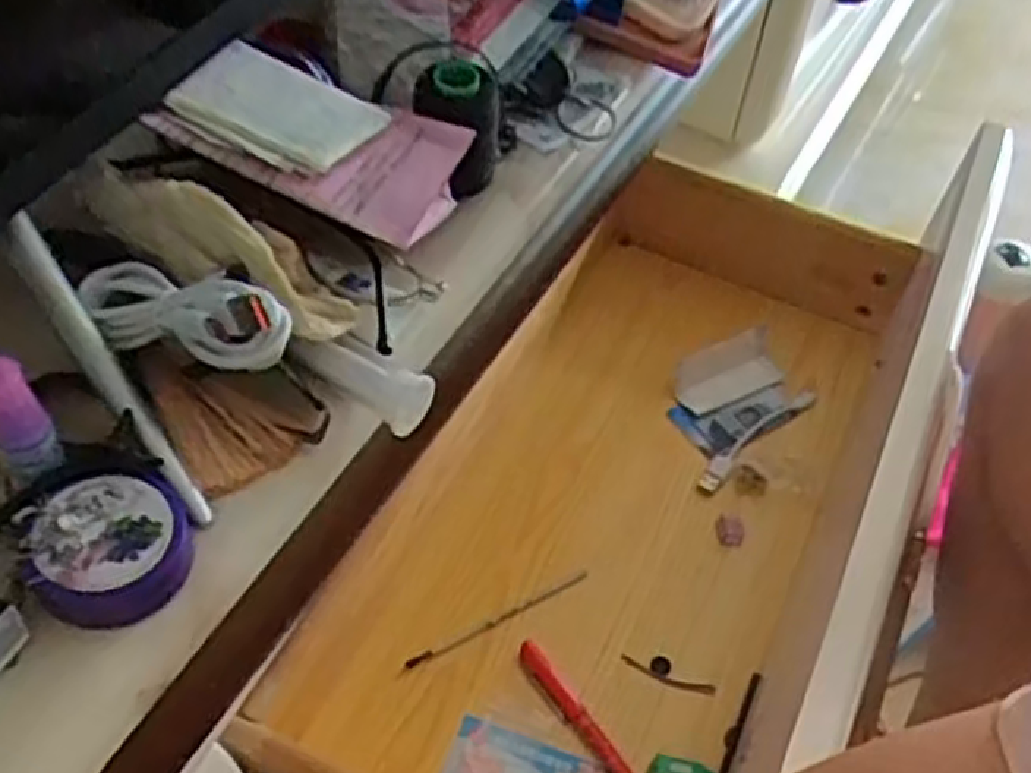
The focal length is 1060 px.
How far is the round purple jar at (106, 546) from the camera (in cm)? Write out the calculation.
Endpoints: (18, 546), (194, 546)
True span ≈ 5.7 cm
Span in pixels = 194 - 18 = 176 px
Distance = focal length × true span / span in pixels = 1060 × 5.7 / 176 = 34.3 cm
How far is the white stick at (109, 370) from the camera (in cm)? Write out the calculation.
Endpoints: (10, 222), (203, 527)
True span ≈ 12.3 cm
Span in pixels = √((203 - 10)² + (527 - 222)²) = 361 px
Distance = focal length × true span / span in pixels = 1060 × 12.3 / 361 = 36.1 cm
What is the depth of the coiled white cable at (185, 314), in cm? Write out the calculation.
Endpoints: (77, 294), (291, 336)
True span ≈ 7.4 cm
Span in pixels = √((291 - 77)² + (336 - 294)²) = 218 px
Distance = focal length × true span / span in pixels = 1060 × 7.4 / 218 = 36.0 cm
